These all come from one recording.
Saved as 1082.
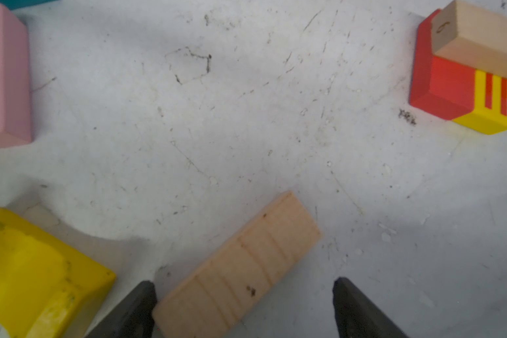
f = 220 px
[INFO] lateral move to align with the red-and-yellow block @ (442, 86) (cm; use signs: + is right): 12
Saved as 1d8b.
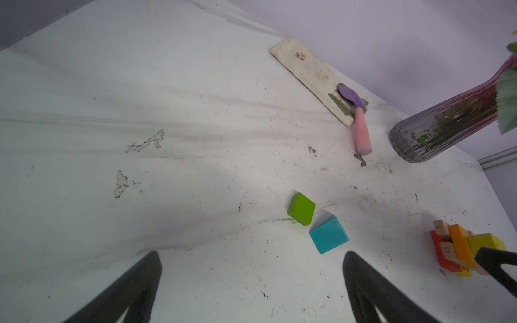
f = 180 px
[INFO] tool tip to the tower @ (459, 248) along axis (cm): 14
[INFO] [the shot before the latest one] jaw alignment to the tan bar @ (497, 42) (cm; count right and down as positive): (14, -9)
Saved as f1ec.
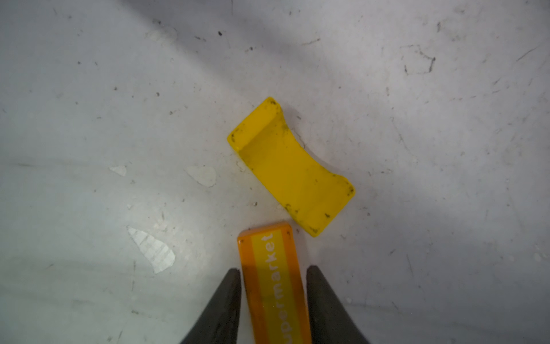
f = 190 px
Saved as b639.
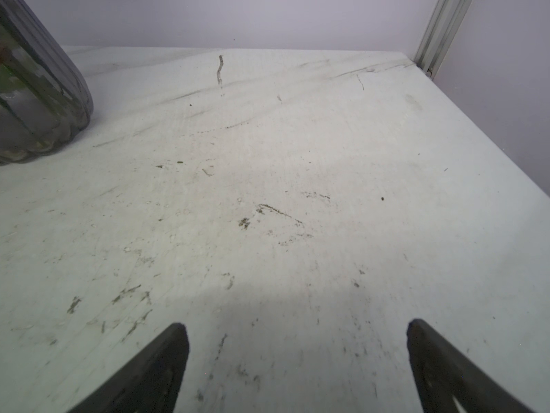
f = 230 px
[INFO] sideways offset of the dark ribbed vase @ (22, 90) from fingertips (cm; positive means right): -18
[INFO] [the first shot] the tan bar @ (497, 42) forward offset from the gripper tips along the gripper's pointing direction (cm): 7
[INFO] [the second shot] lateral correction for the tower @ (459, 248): right
